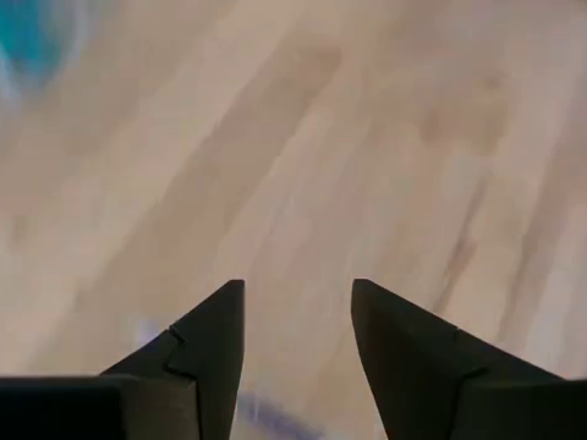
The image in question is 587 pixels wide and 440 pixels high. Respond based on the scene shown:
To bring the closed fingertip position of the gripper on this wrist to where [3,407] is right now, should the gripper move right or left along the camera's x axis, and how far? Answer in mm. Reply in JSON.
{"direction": "left", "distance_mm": 27}

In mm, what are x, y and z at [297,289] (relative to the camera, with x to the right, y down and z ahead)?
(2, 43, 245)

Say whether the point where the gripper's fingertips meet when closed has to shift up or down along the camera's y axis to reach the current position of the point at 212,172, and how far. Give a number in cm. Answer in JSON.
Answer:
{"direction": "up", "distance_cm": 5.1}

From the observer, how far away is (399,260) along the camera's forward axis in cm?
26.9

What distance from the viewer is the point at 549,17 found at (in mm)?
395

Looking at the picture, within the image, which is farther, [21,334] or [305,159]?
[305,159]

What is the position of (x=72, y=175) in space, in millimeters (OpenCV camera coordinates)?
(-135, -27, 231)

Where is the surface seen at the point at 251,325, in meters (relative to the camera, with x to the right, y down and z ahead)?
(-0.025, 0.062, 0.230)

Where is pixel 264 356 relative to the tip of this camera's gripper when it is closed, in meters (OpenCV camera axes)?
(-0.018, 0.058, 0.117)

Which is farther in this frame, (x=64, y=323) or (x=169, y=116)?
(x=169, y=116)

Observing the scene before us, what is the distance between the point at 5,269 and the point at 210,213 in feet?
0.39

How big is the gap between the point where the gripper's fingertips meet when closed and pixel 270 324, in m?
0.13

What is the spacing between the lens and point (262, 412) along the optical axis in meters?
0.22

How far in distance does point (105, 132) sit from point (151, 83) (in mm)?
48

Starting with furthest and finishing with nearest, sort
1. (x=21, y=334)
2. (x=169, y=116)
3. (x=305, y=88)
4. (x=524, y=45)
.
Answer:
(x=524, y=45)
(x=305, y=88)
(x=169, y=116)
(x=21, y=334)

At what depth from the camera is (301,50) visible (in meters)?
0.31

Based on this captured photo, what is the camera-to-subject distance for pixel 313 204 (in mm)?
267

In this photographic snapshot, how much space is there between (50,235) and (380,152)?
22.5cm

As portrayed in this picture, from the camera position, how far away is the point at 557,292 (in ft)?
0.96

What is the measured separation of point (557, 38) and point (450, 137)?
6.98 inches

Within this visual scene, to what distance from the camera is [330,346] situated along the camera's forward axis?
0.24 m

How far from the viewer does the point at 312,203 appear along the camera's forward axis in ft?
0.88

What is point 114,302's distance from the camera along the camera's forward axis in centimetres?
21.4

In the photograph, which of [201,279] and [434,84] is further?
[434,84]

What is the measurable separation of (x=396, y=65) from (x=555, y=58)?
164mm

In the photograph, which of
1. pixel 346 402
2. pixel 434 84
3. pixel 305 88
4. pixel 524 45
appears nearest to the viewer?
pixel 346 402

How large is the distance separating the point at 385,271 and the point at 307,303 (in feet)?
0.19
